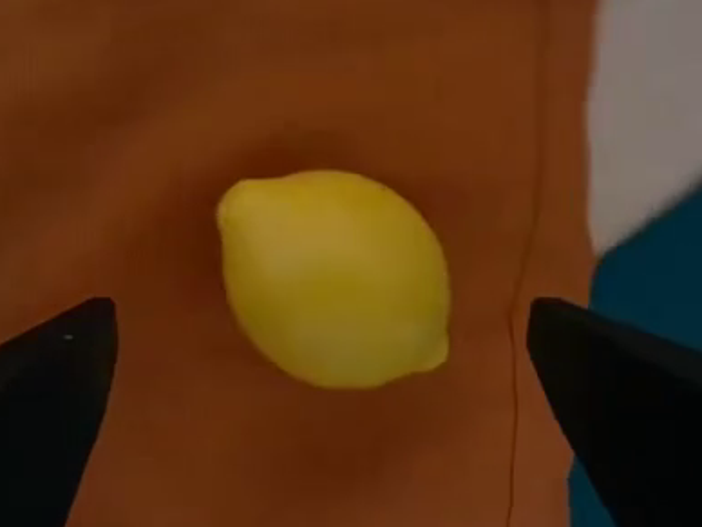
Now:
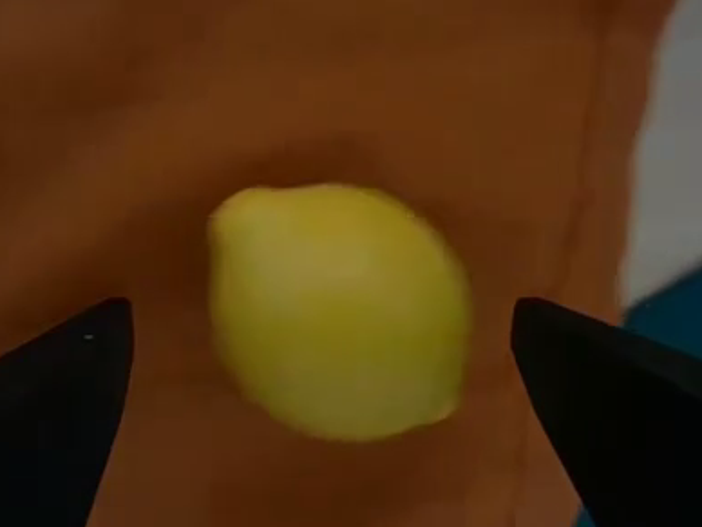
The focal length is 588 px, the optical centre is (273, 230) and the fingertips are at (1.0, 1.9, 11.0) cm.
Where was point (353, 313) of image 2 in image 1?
[342, 281]
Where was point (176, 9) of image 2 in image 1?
[171, 31]
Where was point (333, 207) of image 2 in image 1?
[316, 192]
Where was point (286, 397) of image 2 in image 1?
[294, 356]
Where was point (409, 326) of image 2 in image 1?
[393, 290]
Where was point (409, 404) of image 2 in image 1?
[400, 356]
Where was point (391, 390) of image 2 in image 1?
[382, 341]
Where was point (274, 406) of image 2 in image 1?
[284, 367]
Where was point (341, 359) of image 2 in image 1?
[336, 320]
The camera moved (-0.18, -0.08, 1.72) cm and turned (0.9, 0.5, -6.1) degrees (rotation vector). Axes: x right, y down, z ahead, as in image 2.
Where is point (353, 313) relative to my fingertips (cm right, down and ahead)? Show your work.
Same point in image 1: (342, 281)
Lens distortion: small
Corrected for the turn = (342, 281) rotated by (-0.9, -0.5, 6.1) degrees = (331, 297)
Parallax in x = 331 - 353 = -22 px
Pixels from centre = 331 - 273 = 58 px
Depth = (focal length * move right - pixels from centre * move ahead) / parallax = (588 * (-0.18) - 58 * 1.72) / (-22) = (-105.84 - 99.76) / (-22) = -205.6 / (-22) = 9.3 cm
Right of the camera = (x - centre x) * depth / focal length = (353 - 273) * 9.3 / 588 = 1.3 cm
Down from the camera = (y - centre y) * depth / focal length = (313 - 230) * 9.3 / 588 = 1.3 cm
From the fingertips = (right, down, depth) - fingertips = (1.3, 1.3, 9.3) - (1.0, 1.9, 11.0) = (0.3, -0.6, -1.7) cm
Between the fingers? maybe
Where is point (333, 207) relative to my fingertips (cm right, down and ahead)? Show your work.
Same point in image 1: (316, 192)
Lens distortion: small
Corrected for the turn = (316, 192) rotated by (-0.9, -0.5, 6.1) degrees = (314, 206)
Parallax in x = 314 - 333 = -19 px
Pixels from centre = 314 - 273 = 41 px
Depth = (focal length * move right - pixels from centre * move ahead) / parallax = (588 * (-0.18) - 41 * 1.72) / (-19) = (-105.84 - 70.52) / (-19) = -176.36 / (-19) = 9.3 cm
Right of the camera = (x - centre x) * depth / focal length = (333 - 273) * 9.3 / 588 = 0.9 cm
Down from the camera = (y - centre y) * depth / focal length = (207 - 230) * 9.3 / 588 = -0.4 cm
From the fingertips = (right, down, depth) - fingertips = (0.9, -0.4, 9.3) - (1.0, 1.9, 11.0) = (-0.1, -2.3, -1.7) cm
Between the fingers? no
